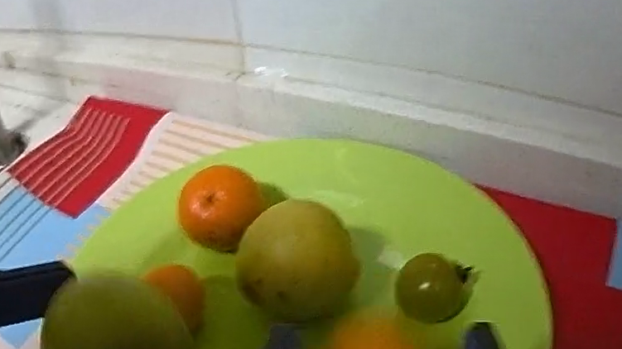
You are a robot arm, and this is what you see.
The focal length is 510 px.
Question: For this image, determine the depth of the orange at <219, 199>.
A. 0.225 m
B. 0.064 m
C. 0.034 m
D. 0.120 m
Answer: A. 0.225 m

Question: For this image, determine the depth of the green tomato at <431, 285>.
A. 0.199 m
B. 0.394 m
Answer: A. 0.199 m

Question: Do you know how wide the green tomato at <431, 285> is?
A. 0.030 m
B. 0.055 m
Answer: A. 0.030 m

